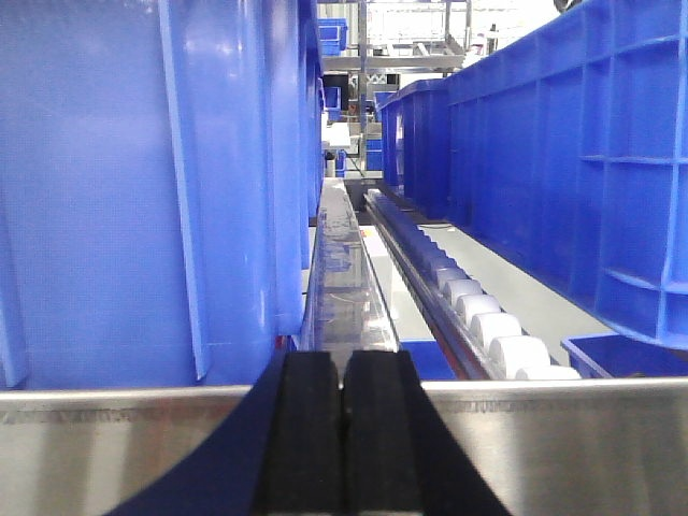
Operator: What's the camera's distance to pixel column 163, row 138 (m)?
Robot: 0.190 m
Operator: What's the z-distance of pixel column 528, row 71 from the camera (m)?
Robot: 0.377 m
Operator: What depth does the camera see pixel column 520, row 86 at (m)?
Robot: 0.396 m
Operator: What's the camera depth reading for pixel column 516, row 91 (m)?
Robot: 0.409 m
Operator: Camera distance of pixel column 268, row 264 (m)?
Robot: 0.225 m
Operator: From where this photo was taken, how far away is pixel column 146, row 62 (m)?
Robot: 0.185 m
